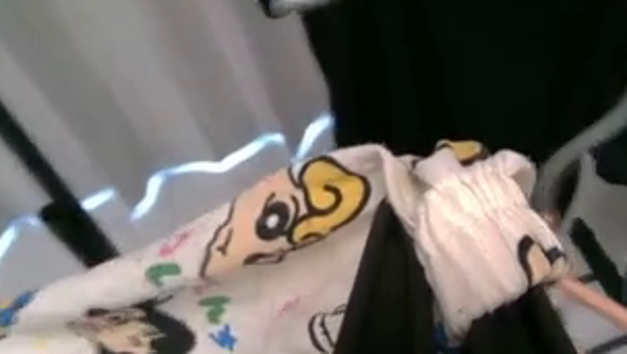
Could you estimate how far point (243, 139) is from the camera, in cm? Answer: 169.1 cm
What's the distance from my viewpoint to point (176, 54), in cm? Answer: 144.9 cm
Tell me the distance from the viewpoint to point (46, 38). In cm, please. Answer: 132.7 cm
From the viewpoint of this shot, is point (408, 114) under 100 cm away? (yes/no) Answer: Yes
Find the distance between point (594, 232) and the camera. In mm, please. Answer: 1333 mm
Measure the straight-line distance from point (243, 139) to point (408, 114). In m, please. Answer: 0.981 m
